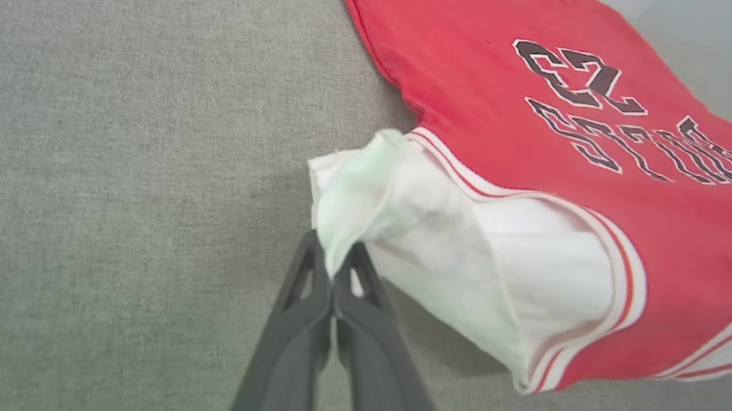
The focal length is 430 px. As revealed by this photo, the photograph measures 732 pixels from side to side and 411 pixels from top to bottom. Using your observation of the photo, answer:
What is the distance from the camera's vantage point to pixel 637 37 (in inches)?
17.07

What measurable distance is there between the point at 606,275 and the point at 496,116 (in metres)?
0.142

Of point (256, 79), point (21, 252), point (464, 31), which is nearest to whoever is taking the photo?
point (21, 252)

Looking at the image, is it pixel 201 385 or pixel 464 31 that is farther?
pixel 464 31

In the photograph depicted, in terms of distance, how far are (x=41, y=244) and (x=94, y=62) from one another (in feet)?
0.305

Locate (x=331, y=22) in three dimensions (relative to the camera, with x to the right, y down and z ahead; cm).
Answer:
(-2.1, -11.4, 26.7)

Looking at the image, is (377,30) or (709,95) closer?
(377,30)

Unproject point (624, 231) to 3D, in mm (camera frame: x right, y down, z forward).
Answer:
(87, 9, 150)

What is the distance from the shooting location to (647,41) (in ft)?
1.495

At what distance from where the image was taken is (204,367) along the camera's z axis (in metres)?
0.152

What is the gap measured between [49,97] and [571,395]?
0.880 feet

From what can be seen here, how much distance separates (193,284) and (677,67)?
1.641ft

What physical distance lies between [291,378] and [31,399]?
0.121 m

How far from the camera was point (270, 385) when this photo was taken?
0.062m

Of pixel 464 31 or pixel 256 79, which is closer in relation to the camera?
pixel 256 79

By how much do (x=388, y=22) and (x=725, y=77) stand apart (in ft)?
1.450

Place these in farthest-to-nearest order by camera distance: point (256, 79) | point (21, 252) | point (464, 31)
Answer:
point (464, 31)
point (256, 79)
point (21, 252)

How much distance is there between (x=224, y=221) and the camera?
0.581 feet

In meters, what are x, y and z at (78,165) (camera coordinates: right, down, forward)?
(-0.115, -0.016, 0.166)

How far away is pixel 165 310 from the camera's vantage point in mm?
154

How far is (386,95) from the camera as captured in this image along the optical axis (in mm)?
247

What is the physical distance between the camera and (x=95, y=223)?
0.158m

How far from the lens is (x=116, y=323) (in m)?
0.147
